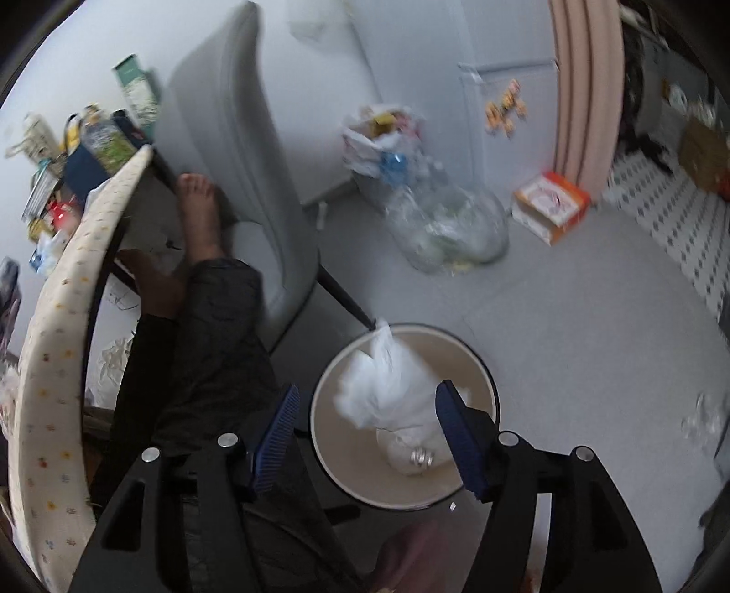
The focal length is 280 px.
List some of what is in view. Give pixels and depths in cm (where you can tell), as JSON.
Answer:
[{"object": "white crumpled tissue", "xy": [388, 388]}, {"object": "bin", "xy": [329, 456], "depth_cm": 33.9}, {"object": "orange box", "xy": [552, 205], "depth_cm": 75.1}]

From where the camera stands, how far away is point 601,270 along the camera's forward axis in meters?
0.698

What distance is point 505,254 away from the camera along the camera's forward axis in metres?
0.843

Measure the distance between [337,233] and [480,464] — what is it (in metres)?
1.126

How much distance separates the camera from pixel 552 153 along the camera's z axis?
0.760m

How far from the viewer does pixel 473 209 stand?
66.9 centimetres

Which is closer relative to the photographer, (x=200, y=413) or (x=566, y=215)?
(x=200, y=413)

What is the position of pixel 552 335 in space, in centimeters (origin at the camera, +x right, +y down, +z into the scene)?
(53.7, 6.5, 67.5)

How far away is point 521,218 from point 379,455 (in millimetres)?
907

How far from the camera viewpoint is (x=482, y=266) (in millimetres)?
850

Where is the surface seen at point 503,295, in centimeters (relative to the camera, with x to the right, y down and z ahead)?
(42.2, -5.2, 77.9)

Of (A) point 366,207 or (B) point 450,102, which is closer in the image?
(B) point 450,102

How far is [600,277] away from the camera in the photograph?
68.9 cm

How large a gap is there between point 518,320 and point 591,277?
1.110ft

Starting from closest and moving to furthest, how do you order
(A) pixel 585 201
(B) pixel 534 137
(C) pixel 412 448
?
(C) pixel 412 448 < (B) pixel 534 137 < (A) pixel 585 201

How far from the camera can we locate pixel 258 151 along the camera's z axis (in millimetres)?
292

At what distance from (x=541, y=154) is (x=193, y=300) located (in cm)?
111.1

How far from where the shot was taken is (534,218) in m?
0.813
